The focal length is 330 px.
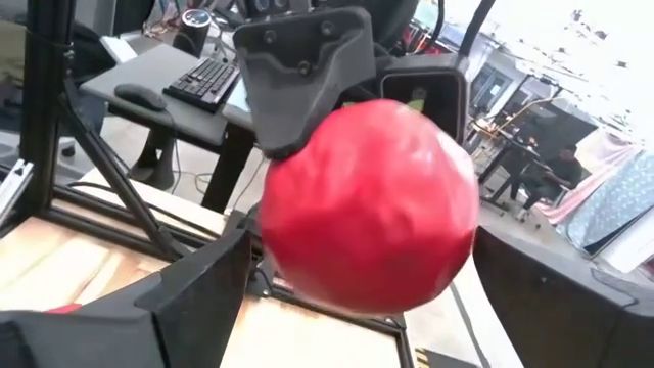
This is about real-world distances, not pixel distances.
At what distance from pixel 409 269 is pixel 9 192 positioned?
65.6 centimetres

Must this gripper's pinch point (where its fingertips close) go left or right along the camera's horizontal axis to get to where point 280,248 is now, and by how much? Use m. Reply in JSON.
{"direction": "left", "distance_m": 0.025}

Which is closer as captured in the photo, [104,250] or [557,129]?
[104,250]

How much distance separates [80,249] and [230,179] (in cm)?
55.1

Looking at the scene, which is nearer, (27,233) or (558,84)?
(27,233)

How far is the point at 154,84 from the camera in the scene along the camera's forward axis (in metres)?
1.072

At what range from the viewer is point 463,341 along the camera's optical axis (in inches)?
89.64

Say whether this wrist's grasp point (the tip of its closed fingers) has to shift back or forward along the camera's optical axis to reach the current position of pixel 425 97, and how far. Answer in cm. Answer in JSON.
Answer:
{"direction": "forward", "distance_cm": 7.2}

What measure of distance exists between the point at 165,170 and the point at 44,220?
4.877ft

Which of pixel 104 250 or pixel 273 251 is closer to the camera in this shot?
pixel 273 251

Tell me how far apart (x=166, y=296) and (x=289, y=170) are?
0.046m

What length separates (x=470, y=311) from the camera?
2635 millimetres

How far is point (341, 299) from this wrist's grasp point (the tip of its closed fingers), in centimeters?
2.1

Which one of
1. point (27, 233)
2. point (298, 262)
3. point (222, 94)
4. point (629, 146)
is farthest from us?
point (629, 146)

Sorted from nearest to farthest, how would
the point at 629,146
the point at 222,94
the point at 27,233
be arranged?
the point at 27,233
the point at 222,94
the point at 629,146

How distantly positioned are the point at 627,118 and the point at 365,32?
6.433m

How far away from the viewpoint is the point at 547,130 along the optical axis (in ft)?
17.128

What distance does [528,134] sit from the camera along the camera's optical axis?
535.6 cm

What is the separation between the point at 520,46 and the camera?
17.194 feet

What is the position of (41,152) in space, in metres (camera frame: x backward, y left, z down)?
(-0.496, 0.439, -0.052)

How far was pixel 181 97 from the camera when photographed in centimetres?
107.6

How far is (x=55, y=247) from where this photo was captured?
518 millimetres

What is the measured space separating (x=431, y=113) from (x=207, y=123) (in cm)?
98.1

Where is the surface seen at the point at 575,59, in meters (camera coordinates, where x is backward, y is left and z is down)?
(-4.904, -3.689, -1.906)

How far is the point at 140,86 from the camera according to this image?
0.960 m

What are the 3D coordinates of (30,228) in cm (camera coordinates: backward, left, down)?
(-52.4, 48.1, 6.7)

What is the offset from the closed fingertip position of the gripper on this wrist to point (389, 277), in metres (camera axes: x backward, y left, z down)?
(0.019, -0.006, 0.006)
